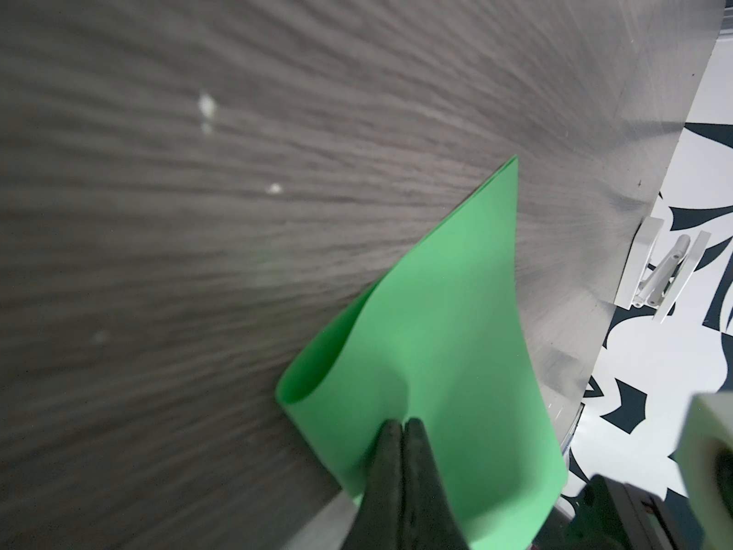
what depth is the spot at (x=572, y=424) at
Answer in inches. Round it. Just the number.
24

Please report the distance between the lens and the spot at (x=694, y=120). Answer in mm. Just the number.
486

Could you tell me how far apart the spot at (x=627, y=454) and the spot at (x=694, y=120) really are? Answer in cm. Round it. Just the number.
65

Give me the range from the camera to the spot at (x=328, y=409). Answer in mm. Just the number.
72

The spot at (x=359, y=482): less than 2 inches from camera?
No.

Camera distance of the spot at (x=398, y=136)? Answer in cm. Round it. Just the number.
6

